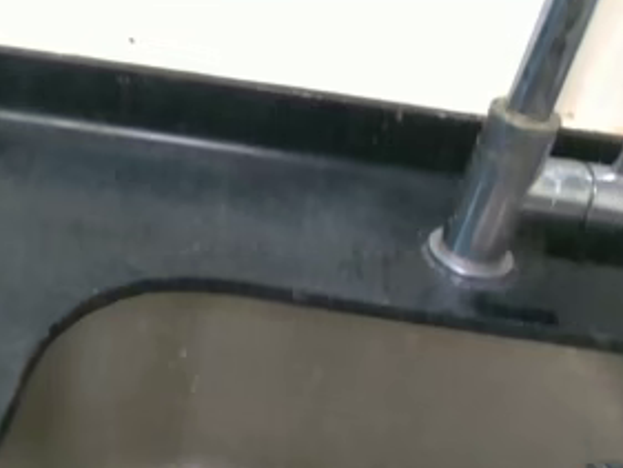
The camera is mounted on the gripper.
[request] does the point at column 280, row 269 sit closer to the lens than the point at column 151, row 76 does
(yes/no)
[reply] Yes.
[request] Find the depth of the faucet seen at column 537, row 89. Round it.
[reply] Maybe 38 cm.
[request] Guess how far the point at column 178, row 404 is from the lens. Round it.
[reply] Maybe 44 cm.
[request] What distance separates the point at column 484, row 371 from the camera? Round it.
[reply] Close to 43 cm.
